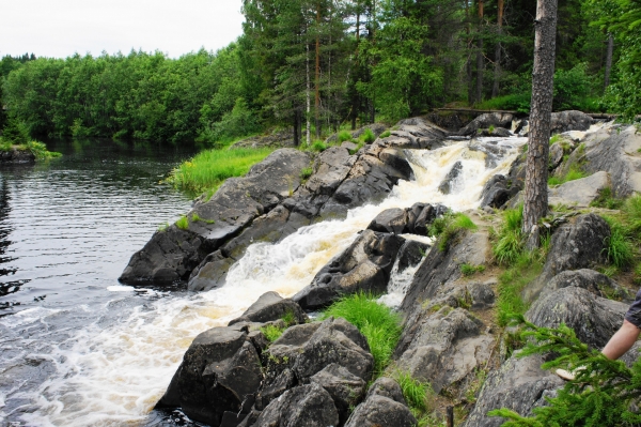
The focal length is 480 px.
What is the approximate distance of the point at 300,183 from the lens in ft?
76.8

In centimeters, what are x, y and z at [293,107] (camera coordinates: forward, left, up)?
(3869, 218, 845)

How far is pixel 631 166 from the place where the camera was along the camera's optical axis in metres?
11.9

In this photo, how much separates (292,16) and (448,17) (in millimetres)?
11408

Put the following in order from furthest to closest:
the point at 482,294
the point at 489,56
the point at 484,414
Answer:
1. the point at 489,56
2. the point at 482,294
3. the point at 484,414

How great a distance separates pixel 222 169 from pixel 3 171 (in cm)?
2539

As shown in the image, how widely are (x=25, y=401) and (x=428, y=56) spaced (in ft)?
103

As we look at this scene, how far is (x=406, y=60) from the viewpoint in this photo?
3222cm

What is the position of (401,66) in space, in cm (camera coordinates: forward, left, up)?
(3222, -537, 974)

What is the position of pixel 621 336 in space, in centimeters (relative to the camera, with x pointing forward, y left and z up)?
(429, -266, -109)

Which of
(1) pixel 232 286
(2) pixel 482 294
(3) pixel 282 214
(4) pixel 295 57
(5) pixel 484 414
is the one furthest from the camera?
(4) pixel 295 57

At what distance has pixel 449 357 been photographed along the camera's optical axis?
25.7ft

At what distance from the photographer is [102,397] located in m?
10.5

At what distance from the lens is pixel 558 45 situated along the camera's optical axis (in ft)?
121

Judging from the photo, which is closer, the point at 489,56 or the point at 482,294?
the point at 482,294

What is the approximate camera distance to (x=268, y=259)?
60.1 feet

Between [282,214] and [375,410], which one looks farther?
[282,214]

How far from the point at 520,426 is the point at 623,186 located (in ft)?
32.5

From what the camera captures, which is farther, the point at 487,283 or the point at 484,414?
the point at 487,283

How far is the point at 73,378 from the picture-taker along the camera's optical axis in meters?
11.4

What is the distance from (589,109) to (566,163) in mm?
18572

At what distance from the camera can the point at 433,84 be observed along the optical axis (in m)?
33.4

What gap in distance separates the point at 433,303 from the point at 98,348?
885 centimetres
